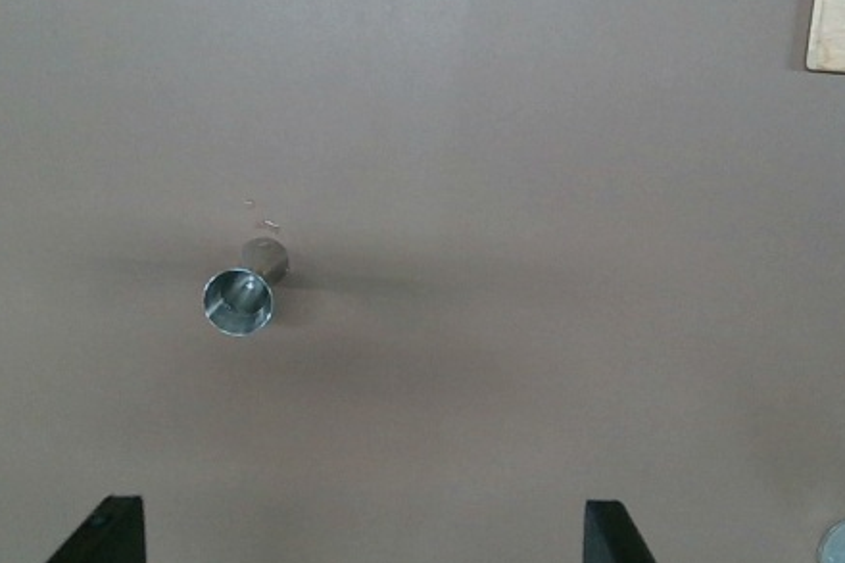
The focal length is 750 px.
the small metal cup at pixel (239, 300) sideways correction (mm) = 115 left
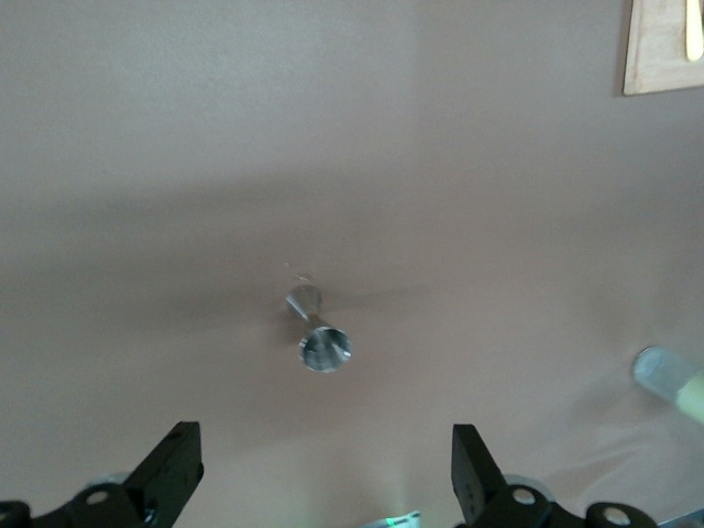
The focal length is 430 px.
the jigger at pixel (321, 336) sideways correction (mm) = 23 left
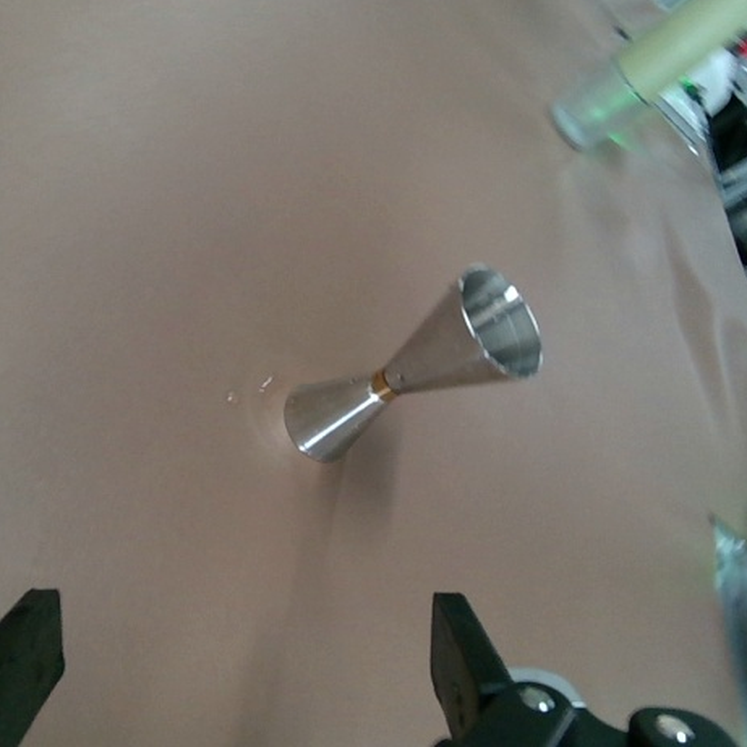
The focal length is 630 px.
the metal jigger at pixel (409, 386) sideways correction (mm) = 60 right
